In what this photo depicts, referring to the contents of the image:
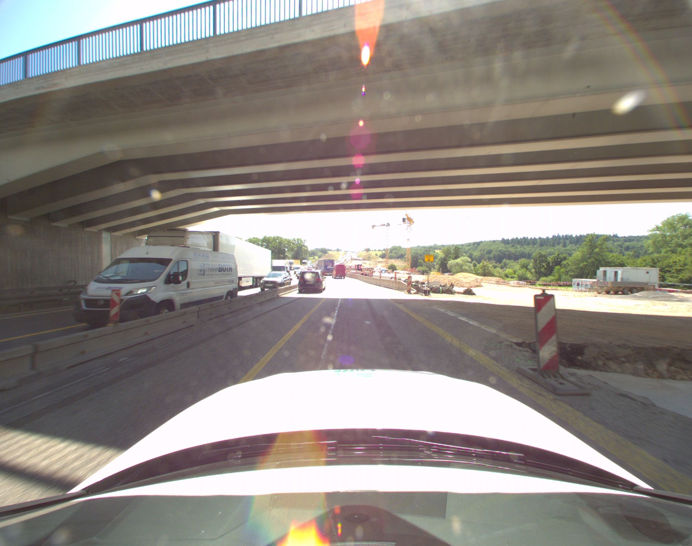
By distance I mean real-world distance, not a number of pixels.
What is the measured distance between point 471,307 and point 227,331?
954 centimetres

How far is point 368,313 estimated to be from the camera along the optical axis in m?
9.73

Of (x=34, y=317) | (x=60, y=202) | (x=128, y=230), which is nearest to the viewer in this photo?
(x=34, y=317)

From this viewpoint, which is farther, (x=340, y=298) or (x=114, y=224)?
(x=114, y=224)

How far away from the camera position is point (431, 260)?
16940mm

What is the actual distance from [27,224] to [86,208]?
8.66 ft

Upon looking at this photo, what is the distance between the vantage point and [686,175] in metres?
10.2

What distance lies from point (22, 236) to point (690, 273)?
11844 cm

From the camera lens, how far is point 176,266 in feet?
26.6

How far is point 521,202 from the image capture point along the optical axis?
1495cm

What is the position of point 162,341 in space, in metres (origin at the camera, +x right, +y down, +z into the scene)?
(-4.18, 1.54, 5.74)

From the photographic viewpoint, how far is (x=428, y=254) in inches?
665

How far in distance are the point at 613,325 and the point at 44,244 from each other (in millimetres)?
27016

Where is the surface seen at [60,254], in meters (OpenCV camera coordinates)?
(-17.65, -1.02, 15.75)

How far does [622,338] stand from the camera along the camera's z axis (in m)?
6.20

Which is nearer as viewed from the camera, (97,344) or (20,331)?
(97,344)

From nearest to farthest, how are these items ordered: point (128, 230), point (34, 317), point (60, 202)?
1. point (34, 317)
2. point (60, 202)
3. point (128, 230)

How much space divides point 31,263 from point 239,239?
35.4 ft

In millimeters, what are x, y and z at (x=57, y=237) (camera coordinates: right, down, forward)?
(-17615, -1984, 15561)

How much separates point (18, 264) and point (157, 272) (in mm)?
11959

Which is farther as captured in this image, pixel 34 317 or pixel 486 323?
pixel 34 317

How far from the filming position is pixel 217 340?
19.4 feet

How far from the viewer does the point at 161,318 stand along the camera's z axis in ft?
20.5
